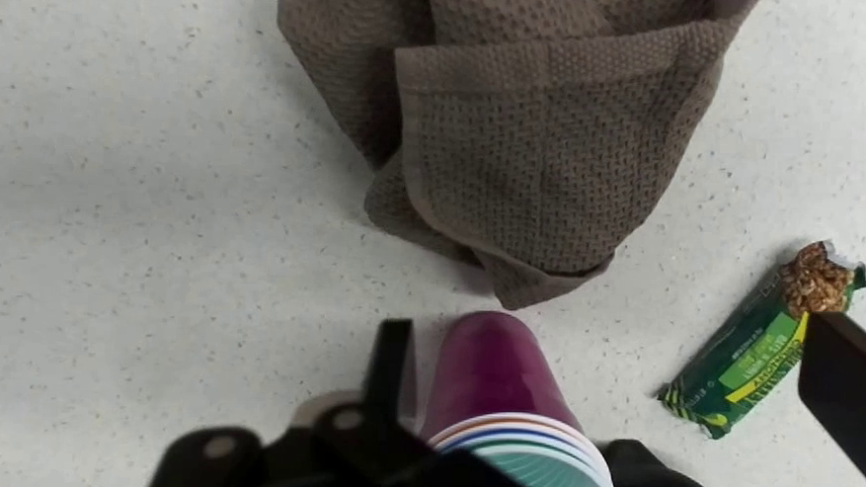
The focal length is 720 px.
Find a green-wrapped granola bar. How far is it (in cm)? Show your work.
Location: (737, 368)
Edges: (690, 419), (835, 261)
Size in the image = √((835 - 690)² + (419 - 261)²) = 214 px
True size ≈ 11.8 cm
Depth = focal length × true size / size in the image = 720 × 11.8 / 214 = 39.7 cm
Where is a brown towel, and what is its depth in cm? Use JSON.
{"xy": [517, 80], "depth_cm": 28.8}
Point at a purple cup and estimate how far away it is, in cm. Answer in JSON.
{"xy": [495, 378], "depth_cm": 31.8}
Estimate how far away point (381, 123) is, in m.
0.332
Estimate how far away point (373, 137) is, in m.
0.336
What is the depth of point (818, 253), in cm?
39.2
